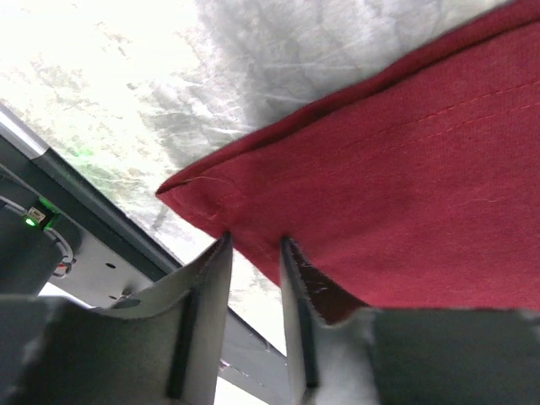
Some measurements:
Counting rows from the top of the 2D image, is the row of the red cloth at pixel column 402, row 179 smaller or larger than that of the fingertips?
smaller
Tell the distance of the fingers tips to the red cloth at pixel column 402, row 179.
7.2 cm
